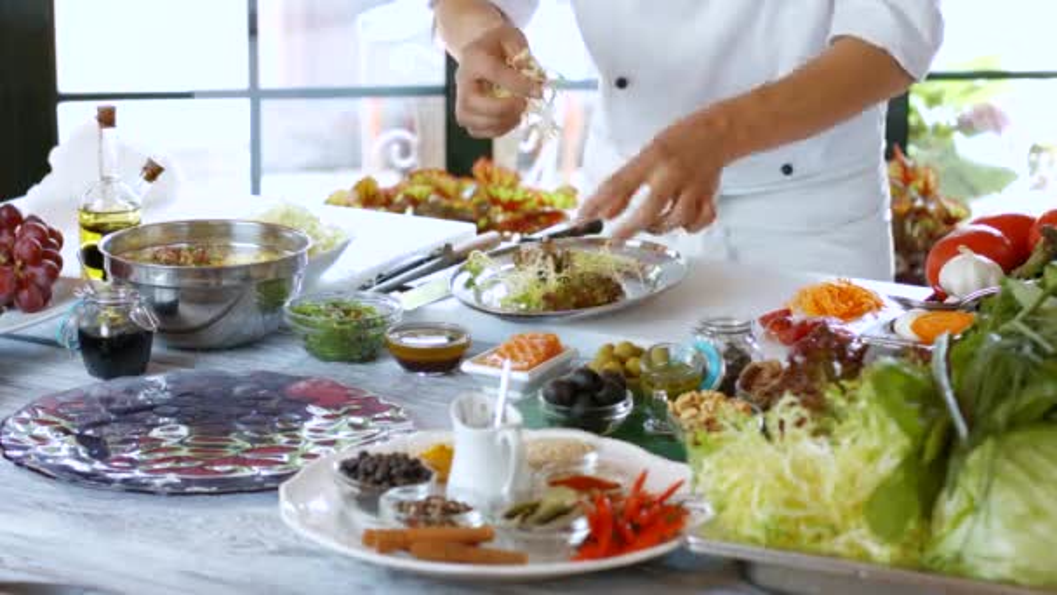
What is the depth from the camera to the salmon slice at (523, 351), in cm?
198.9
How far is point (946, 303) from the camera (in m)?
2.215
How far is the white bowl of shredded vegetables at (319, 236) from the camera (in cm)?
244.7
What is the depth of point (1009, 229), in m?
2.494
